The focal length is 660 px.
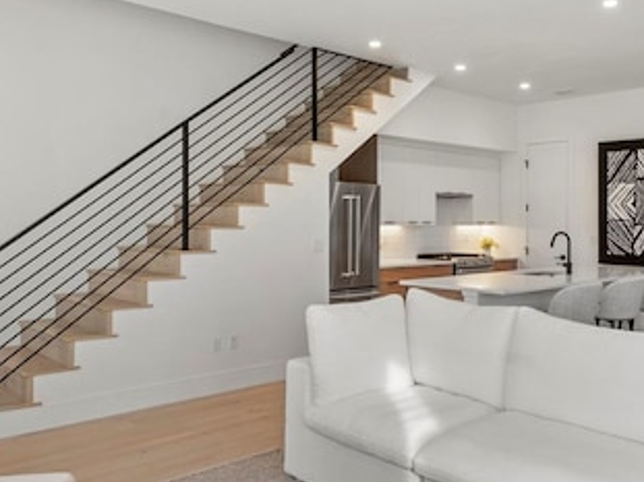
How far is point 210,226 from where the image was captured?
5.49 m

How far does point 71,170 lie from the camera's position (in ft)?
18.1

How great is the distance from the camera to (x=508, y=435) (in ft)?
8.26

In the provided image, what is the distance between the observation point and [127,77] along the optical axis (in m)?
5.76

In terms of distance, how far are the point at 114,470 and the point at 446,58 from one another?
4302mm

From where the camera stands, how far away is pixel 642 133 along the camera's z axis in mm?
6838

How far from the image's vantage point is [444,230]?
27.1 ft

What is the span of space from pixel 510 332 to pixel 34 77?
13.8 feet

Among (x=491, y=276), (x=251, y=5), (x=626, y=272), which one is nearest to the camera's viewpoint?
(x=251, y=5)

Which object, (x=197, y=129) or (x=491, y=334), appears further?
(x=197, y=129)

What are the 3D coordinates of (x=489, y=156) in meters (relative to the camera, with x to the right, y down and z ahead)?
(2.22, -1.12, 8.38)

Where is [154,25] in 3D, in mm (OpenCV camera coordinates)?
(-1426, -1878, 5894)

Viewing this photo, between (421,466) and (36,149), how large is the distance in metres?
4.11

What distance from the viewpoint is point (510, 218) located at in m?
8.36

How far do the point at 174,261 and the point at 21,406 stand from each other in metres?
1.40

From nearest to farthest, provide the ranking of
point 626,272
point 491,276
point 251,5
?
1. point 251,5
2. point 491,276
3. point 626,272

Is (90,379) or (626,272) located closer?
(90,379)

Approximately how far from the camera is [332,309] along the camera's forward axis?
10.9ft

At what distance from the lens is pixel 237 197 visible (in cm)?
585

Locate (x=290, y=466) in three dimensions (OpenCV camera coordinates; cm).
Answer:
(-14, 114, 339)

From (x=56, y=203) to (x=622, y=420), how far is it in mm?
4517

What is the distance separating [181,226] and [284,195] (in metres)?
0.89

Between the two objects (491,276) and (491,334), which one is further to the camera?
(491,276)
